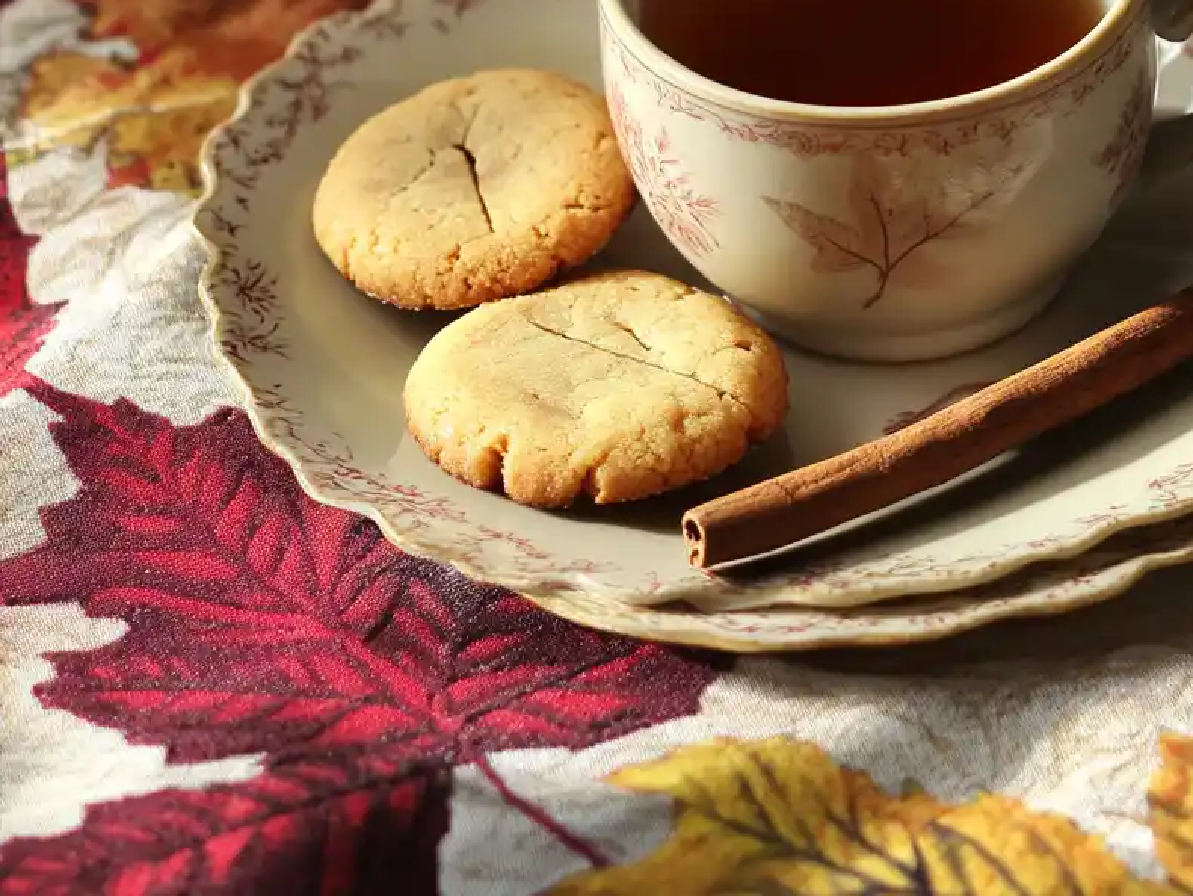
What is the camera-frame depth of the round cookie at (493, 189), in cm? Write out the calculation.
Edges: (314, 193), (635, 193)
True span parallel to the image plane ≈ 5.4 cm
Apparent span = 635 − 314 = 321 px
Focal length ≈ 4610 px
Distance = focal length × true span ÷ apparent span = 4610 × 5.4 ÷ 321 = 77.6 cm
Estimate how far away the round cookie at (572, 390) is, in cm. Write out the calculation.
Edges: (414, 439), (778, 347)
True span parallel to the image plane ≈ 6.0 cm
Apparent span = √((778 − 414)² + (439 − 347)²) = 375 px
Distance = focal length × true span ÷ apparent span = 4610 × 6.0 ÷ 375 = 73.8 cm
